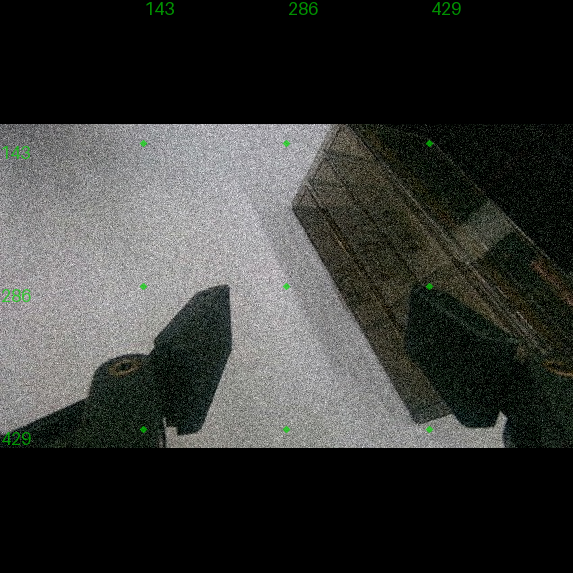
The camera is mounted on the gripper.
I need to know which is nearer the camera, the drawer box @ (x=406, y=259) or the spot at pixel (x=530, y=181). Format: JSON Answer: {"value": "drawer box @ (x=406, y=259)"}
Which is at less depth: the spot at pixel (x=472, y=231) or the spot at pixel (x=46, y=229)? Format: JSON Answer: {"value": "spot at pixel (x=46, y=229)"}
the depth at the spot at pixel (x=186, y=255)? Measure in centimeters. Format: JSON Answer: {"value_cm": 22.7}
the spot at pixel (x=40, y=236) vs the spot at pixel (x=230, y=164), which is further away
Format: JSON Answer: {"value": "spot at pixel (x=230, y=164)"}
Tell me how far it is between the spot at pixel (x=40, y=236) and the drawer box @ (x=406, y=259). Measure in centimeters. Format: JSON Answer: {"value_cm": 24.5}
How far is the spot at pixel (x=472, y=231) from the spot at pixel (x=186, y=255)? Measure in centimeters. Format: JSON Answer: {"value_cm": 26.2}
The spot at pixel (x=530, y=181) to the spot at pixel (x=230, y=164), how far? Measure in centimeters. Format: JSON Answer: {"value_cm": 151.9}
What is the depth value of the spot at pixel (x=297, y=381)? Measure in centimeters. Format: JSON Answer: {"value_cm": 20.3}
